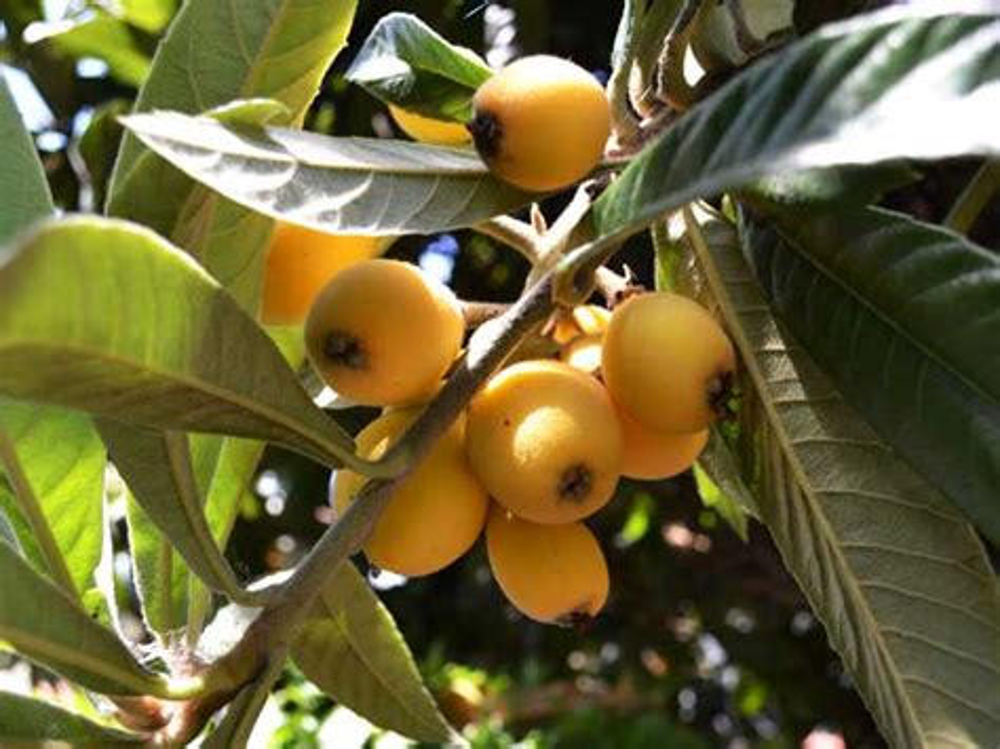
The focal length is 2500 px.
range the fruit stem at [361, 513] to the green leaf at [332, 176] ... 81 mm
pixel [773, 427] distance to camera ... 651 mm
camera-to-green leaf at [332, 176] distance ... 592 mm
